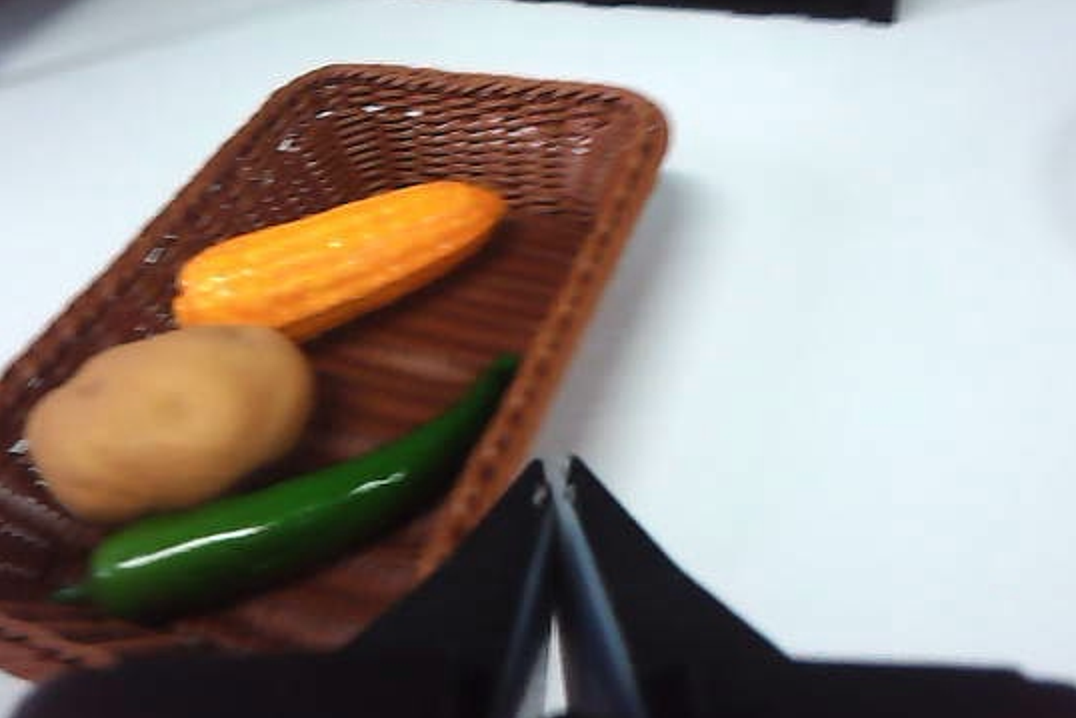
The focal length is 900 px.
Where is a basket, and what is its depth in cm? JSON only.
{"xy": [581, 173], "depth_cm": 41.9}
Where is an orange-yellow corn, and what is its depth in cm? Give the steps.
Location: (341, 257)
Edges: (175, 317), (502, 218)
Size in pixels = sqrt((502 - 175)^2 + (317 - 218)^2) = 342 px
Physical size ≈ 13.9 cm
Depth = focal length * physical size / size in pixels = 900 * 13.9 / 342 = 36.6 cm
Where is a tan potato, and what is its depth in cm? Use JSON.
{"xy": [167, 419], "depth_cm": 28.9}
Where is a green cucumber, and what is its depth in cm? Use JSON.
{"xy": [291, 523], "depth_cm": 29.1}
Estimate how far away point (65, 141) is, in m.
0.564
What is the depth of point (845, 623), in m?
0.293
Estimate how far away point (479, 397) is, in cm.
33.7
